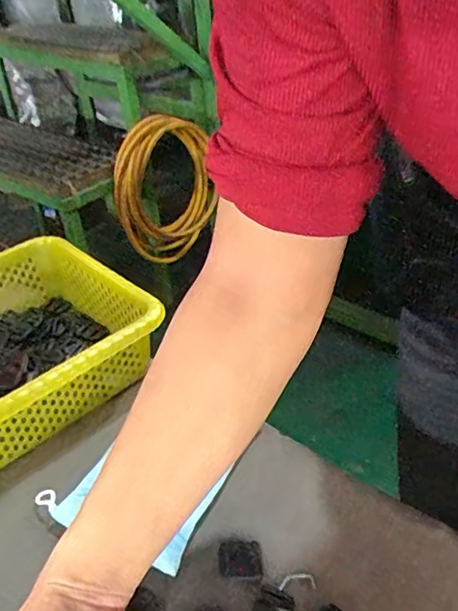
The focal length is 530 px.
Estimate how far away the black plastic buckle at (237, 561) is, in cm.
42.0
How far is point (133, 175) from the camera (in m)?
1.42
